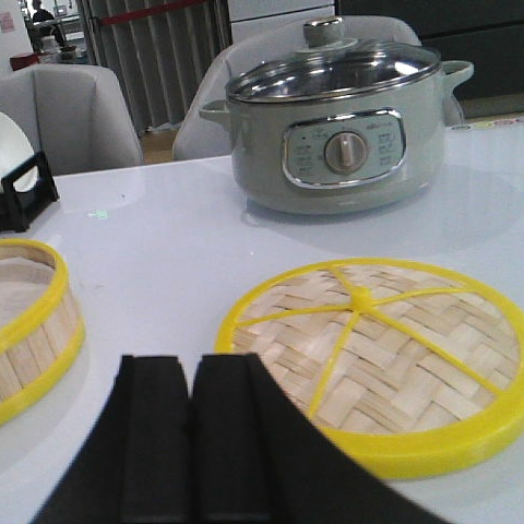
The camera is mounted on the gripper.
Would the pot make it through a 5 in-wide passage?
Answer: no
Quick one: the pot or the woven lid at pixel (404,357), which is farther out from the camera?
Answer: pot
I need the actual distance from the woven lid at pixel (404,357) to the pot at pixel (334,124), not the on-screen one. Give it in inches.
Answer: 10.5
